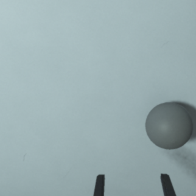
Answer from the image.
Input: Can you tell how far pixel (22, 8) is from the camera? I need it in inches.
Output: Approximately 7.4 in
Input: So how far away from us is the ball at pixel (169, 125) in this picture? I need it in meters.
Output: Approximately 0.194 m
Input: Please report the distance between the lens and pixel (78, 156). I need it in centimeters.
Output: Approximately 27.3 cm
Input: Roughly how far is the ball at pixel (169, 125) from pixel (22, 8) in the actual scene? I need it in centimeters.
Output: Approximately 14.7 cm
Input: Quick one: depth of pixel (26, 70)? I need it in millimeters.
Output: Approximately 217 mm
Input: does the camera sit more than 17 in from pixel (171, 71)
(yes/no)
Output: No
